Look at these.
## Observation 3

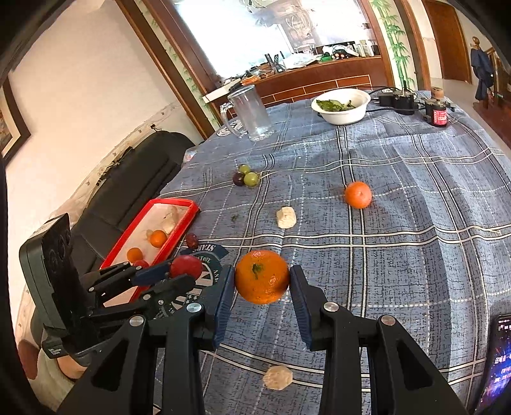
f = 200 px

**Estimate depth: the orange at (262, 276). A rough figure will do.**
11 centimetres

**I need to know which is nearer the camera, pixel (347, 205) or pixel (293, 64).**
pixel (347, 205)

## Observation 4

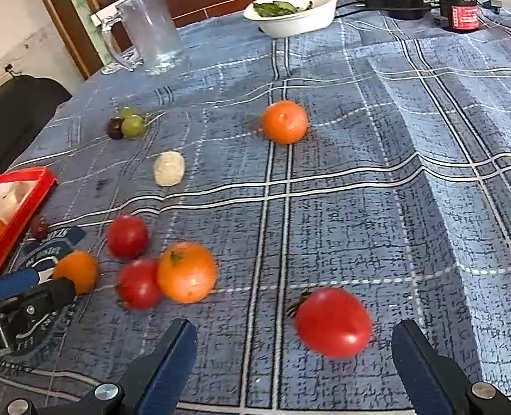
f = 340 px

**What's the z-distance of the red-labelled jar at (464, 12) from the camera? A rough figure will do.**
33 centimetres

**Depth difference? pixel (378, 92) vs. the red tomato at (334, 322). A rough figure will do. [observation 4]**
14 centimetres

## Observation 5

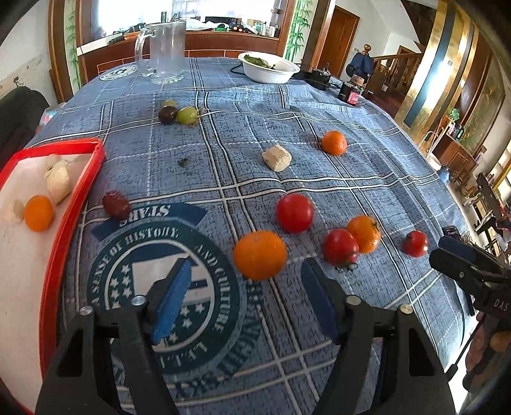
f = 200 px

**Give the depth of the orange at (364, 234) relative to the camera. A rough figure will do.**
14 centimetres

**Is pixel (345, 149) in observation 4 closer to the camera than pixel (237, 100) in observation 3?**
yes

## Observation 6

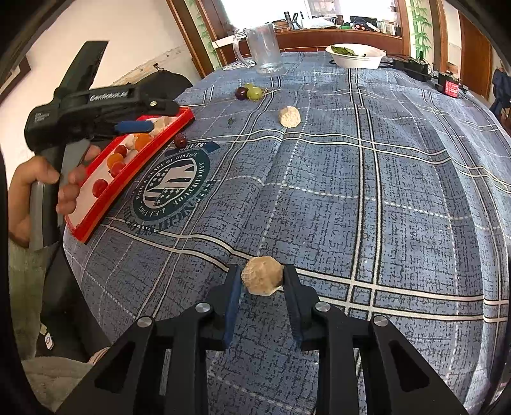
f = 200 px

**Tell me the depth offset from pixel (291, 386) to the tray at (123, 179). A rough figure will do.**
15 centimetres

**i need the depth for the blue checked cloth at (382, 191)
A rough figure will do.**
14 centimetres

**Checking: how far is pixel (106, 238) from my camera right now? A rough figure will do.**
20 centimetres

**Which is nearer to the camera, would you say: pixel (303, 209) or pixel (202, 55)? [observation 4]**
pixel (303, 209)

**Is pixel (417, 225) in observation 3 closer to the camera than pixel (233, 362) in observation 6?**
no

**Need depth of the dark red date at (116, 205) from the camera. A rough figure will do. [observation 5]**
14 centimetres

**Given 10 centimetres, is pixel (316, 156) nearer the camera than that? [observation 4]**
no

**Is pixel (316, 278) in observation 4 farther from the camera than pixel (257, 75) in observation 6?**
no

